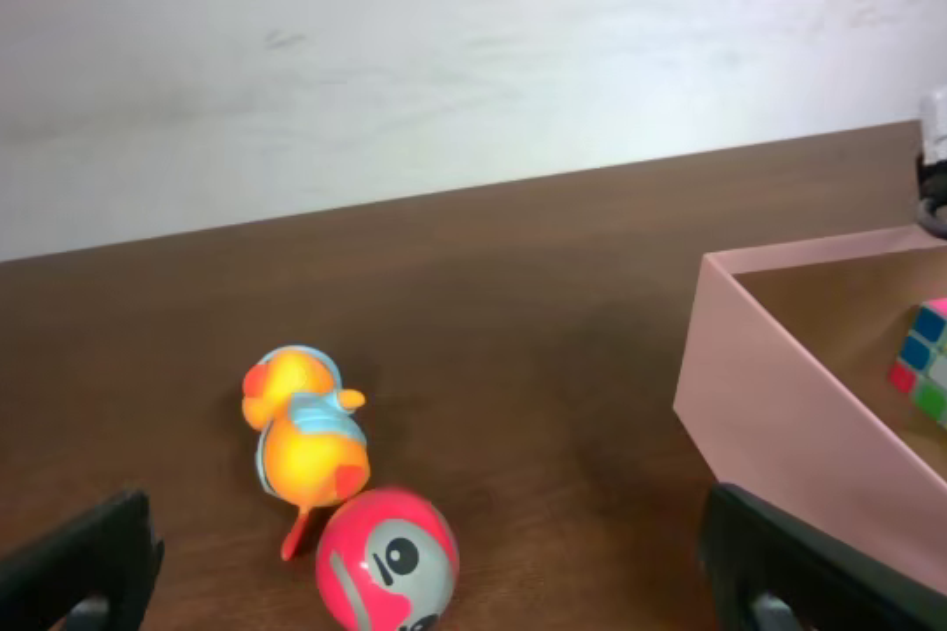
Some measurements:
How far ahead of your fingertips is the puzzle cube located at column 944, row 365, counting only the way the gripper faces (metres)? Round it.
About 0.18m.

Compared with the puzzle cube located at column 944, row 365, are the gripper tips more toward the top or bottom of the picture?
Bottom.

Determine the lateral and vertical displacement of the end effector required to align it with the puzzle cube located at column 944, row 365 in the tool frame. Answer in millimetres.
260mm right, then 76mm down.

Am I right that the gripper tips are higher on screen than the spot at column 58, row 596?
Yes.

